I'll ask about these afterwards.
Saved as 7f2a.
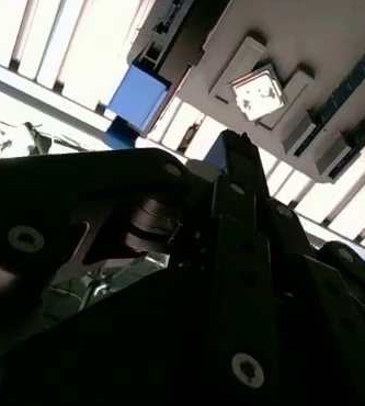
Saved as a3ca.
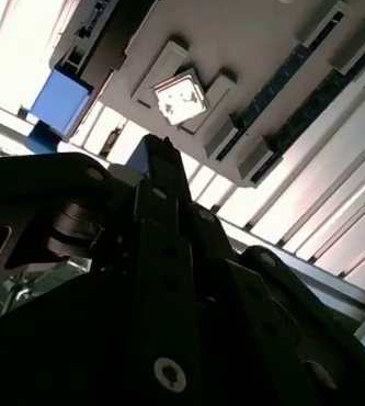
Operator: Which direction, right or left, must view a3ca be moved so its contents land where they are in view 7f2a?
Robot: right
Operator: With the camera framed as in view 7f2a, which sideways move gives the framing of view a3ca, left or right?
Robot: right
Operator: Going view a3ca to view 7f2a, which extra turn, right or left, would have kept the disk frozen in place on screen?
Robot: right
